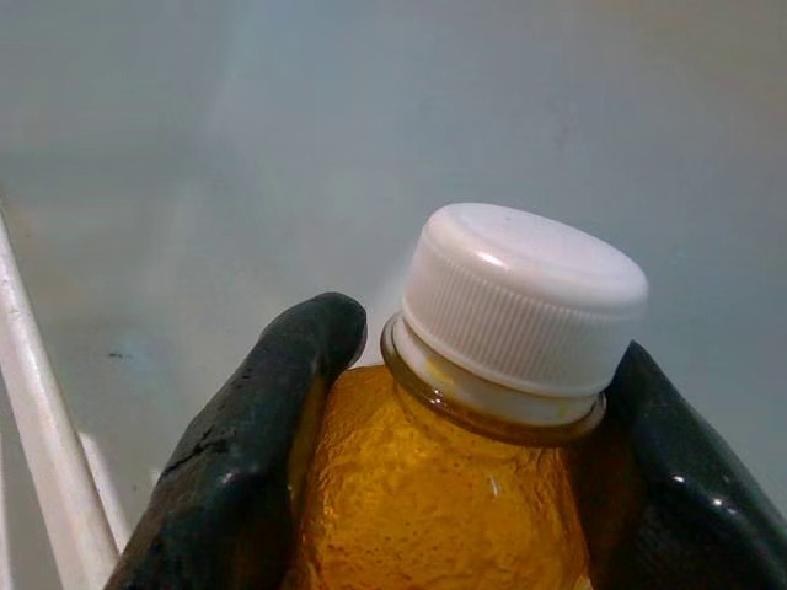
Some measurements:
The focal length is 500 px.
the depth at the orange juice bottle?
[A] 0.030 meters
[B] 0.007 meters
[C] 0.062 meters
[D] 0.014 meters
C
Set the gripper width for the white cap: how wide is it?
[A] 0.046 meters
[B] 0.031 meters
B
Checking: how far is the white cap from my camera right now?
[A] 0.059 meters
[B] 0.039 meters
A
